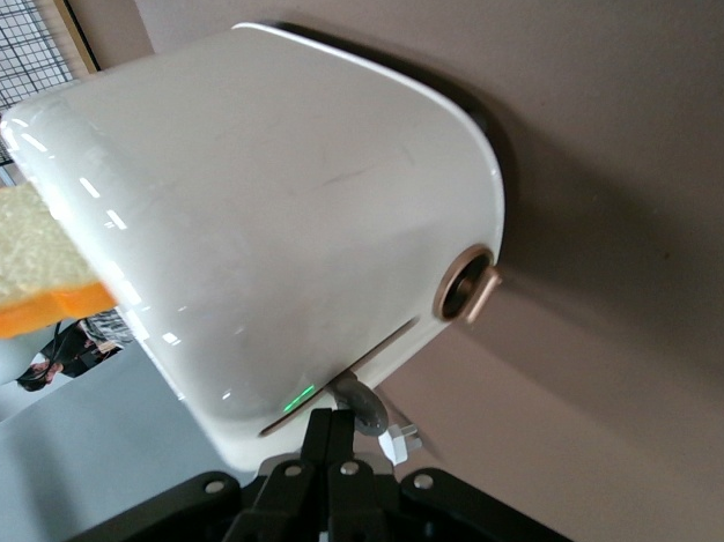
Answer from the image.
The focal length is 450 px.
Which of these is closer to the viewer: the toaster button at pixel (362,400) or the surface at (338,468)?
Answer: surface at (338,468)
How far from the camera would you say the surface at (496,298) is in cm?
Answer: 25.4
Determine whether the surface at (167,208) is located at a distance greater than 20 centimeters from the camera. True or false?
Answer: False
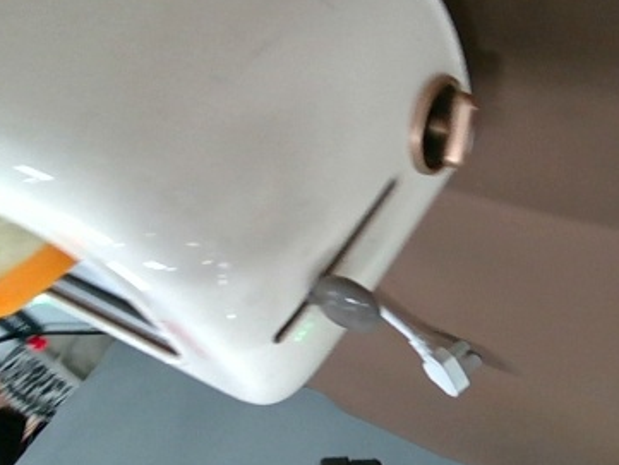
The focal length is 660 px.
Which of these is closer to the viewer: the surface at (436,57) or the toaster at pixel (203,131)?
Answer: toaster at pixel (203,131)
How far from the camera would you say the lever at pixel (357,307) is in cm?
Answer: 20.8
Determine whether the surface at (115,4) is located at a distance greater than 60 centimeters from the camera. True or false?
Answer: False
